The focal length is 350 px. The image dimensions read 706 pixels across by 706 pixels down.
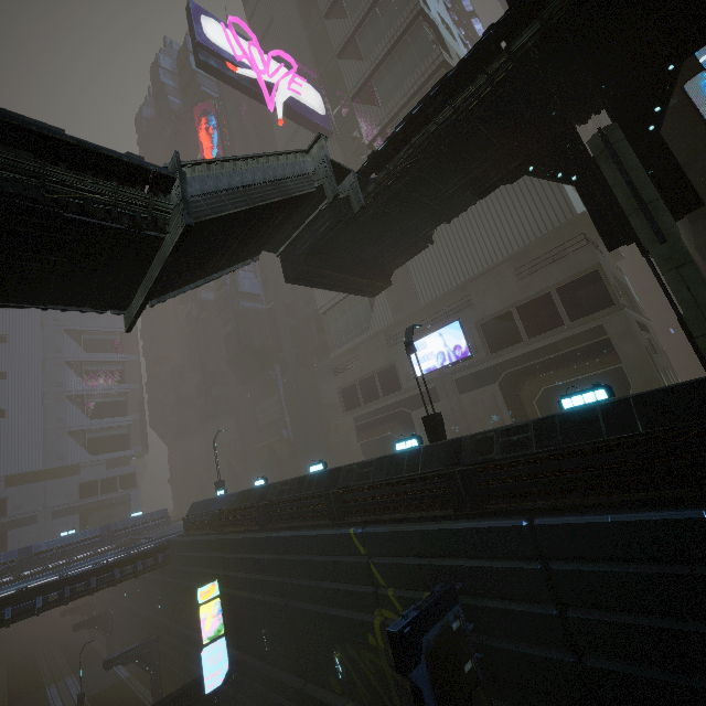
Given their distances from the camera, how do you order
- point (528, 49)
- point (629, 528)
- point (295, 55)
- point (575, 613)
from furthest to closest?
point (295, 55), point (528, 49), point (575, 613), point (629, 528)

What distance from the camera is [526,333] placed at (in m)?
23.1

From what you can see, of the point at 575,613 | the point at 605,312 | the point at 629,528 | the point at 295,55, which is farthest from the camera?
the point at 295,55

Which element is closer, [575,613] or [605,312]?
[575,613]

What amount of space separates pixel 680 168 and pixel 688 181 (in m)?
0.45

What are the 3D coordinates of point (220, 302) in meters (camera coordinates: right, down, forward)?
(-17.92, -6.77, 47.59)

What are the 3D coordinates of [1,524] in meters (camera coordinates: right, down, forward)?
(-48.30, 23.58, 48.53)

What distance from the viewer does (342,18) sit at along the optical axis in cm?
3681

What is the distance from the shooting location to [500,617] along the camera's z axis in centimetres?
886

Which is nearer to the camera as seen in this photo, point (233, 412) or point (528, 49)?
point (528, 49)

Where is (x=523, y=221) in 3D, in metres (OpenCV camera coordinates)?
(11.20, -8.66, 23.19)

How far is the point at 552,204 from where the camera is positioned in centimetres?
2197

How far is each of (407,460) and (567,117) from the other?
480 inches

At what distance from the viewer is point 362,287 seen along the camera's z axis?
1873cm

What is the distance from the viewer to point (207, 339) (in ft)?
172

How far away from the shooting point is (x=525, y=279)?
22953 mm

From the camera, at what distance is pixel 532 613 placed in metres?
8.32

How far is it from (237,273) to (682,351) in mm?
59870

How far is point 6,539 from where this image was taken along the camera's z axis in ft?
158

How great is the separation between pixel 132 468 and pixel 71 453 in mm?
9169

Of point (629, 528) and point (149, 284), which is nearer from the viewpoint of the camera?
point (629, 528)

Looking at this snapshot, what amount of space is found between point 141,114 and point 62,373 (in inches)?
2199

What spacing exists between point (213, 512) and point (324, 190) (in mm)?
20291
